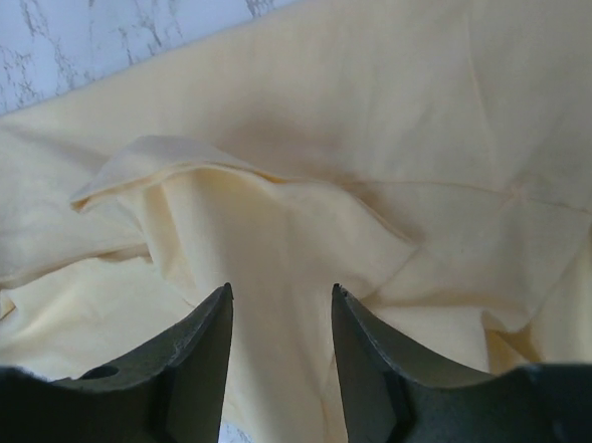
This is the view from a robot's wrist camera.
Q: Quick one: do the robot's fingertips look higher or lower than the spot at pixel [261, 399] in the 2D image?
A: The robot's fingertips are higher in the 2D image.
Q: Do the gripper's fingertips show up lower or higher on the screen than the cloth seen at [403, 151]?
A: The gripper's fingertips are lower in the image.
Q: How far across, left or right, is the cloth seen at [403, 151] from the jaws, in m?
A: Roughly 0.060 metres right for the cloth seen at [403, 151].
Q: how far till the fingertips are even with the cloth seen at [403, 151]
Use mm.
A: 79 millimetres forward.
